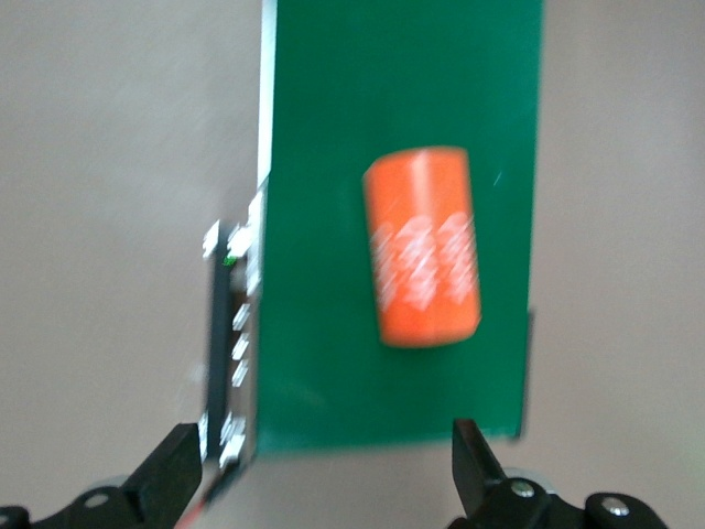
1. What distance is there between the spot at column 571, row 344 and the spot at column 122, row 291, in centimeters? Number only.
32.2
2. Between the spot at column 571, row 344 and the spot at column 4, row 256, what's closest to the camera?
spot at column 4, row 256
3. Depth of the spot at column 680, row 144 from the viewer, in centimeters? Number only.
34.7
